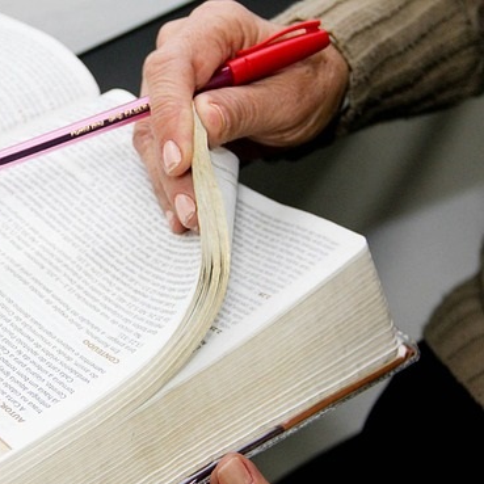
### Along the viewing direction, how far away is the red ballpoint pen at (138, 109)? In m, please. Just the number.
0.433

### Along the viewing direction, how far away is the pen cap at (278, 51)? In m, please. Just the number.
0.454

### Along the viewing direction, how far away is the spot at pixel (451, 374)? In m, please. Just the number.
0.524

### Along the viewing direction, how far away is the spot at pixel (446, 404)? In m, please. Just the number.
0.526

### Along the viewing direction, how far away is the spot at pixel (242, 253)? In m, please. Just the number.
0.413

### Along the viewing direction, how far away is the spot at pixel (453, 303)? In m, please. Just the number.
0.527

